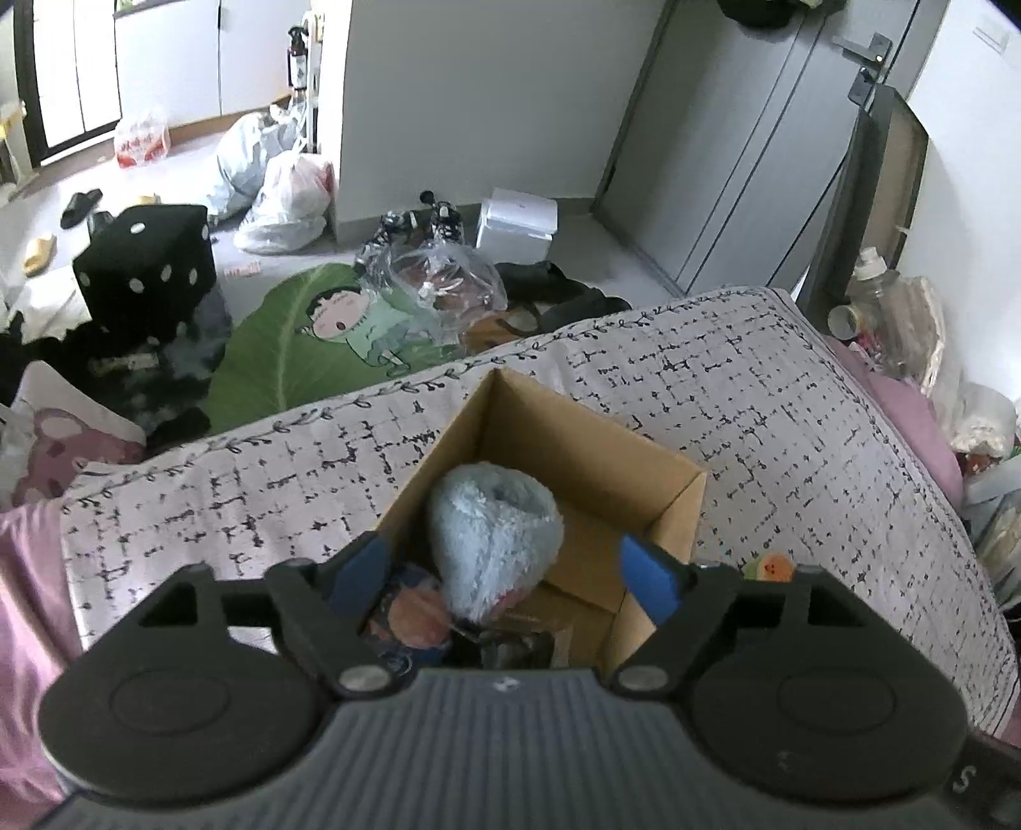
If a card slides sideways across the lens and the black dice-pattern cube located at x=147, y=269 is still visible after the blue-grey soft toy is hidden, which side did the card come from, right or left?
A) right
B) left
A
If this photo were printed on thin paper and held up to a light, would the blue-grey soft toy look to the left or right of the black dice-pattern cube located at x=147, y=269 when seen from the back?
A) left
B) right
A
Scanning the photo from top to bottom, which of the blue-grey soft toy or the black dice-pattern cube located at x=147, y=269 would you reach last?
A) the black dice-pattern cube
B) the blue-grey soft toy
B
